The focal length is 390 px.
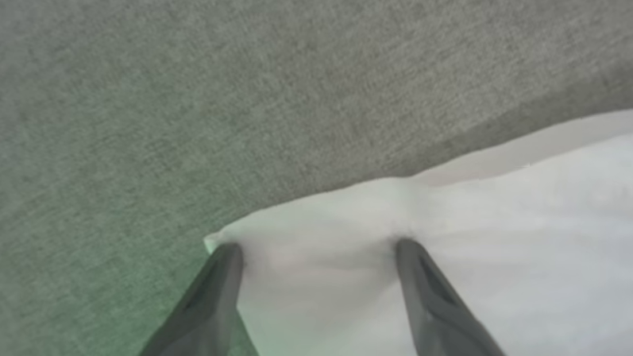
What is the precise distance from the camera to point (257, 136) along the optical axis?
0.106 metres

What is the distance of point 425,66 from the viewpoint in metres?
0.103

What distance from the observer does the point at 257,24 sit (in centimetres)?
10.1

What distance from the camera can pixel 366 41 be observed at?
10.2 cm

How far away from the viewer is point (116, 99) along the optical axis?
0.337 feet

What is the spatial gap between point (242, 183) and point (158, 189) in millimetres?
23

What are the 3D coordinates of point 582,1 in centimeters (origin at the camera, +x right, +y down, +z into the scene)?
(7.1, -4.7, 10.0)

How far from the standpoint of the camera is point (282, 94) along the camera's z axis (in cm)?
10.4

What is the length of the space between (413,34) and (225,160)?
2.37 inches

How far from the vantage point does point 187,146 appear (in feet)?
0.346

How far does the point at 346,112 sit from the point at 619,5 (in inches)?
3.09

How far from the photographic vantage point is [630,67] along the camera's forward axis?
0.334 feet

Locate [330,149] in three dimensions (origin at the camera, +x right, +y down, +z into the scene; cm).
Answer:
(0.4, -0.8, 10.7)

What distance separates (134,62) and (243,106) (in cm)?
3.0

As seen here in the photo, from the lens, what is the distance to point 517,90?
10.4 cm

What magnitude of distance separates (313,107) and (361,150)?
0.69 inches

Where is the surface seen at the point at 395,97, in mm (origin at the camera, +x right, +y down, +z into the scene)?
(21, -22, 105)

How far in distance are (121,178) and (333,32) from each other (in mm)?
69
